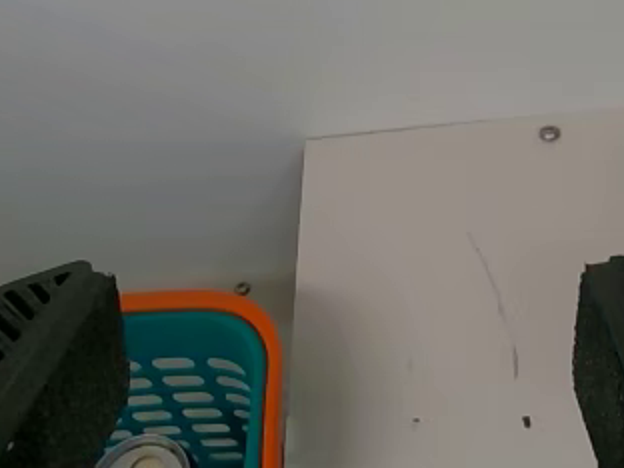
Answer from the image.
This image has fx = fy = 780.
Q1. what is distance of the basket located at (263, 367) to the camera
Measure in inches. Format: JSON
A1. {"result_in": 15.1}

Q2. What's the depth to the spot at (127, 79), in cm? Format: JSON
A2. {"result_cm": 52.3}

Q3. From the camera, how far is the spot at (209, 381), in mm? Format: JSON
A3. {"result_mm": 481}

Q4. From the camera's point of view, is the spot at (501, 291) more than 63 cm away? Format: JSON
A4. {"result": false}

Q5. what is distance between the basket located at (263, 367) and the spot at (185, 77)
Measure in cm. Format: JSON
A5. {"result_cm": 22.2}

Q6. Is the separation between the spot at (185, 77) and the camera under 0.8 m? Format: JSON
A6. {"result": true}

